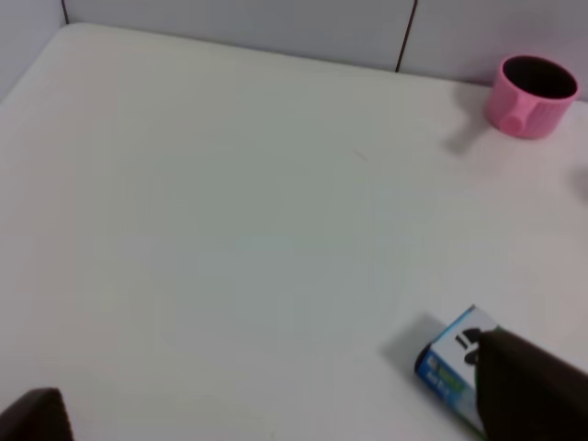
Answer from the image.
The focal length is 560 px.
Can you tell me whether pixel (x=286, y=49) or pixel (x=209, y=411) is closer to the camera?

pixel (x=209, y=411)

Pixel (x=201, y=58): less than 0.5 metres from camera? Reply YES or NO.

NO

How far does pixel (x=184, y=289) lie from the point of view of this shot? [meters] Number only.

0.435

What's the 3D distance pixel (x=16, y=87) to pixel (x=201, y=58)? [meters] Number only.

0.203

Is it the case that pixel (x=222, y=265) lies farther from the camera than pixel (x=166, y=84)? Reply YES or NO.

NO

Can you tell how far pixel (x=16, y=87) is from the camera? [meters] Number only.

0.584

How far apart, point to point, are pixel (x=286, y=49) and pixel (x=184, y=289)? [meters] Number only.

0.367

